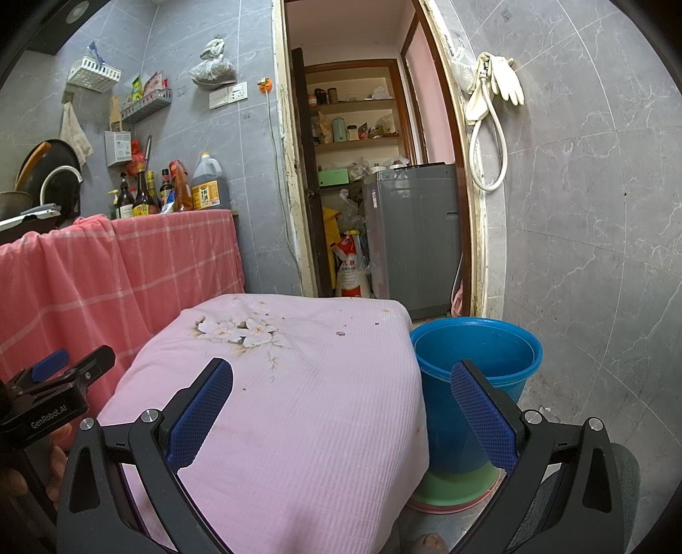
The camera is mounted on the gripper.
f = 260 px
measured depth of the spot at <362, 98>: 187.1 centimeters
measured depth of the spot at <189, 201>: 79.3 centimeters
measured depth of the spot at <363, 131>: 194.9 centimeters
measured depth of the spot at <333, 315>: 49.1 centimeters
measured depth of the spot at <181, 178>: 74.1 centimeters
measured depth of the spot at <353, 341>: 39.1 centimeters
